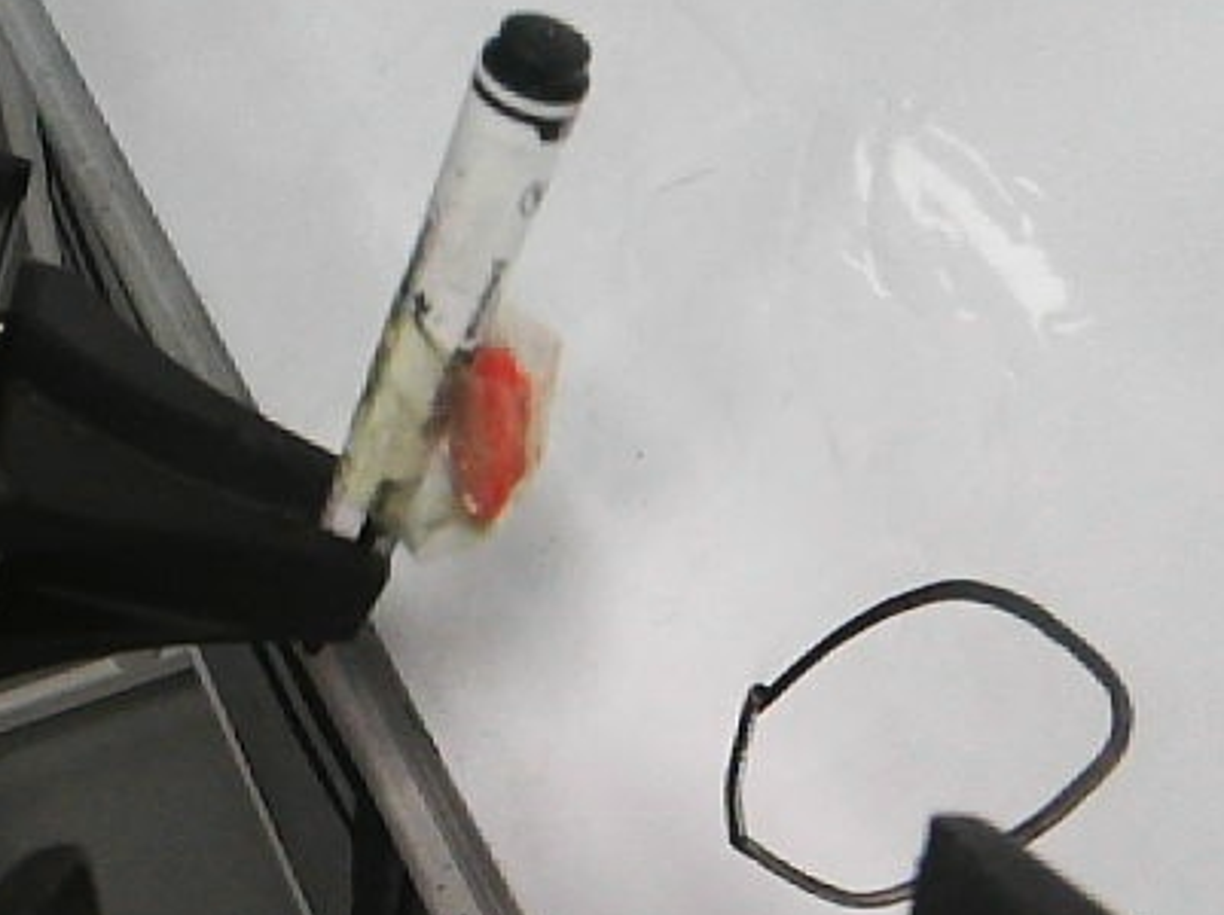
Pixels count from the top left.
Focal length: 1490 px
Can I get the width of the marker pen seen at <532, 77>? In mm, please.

I'd estimate 13 mm.

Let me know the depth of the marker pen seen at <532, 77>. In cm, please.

About 18.9 cm.

